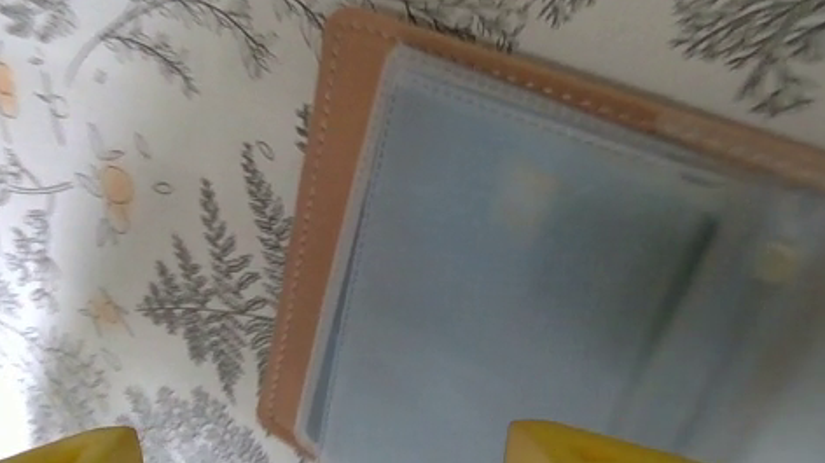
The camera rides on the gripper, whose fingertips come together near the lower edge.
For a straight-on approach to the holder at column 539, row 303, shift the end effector 3.8 cm right and 0.4 cm up.
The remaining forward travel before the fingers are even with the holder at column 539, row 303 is 3.1 cm.
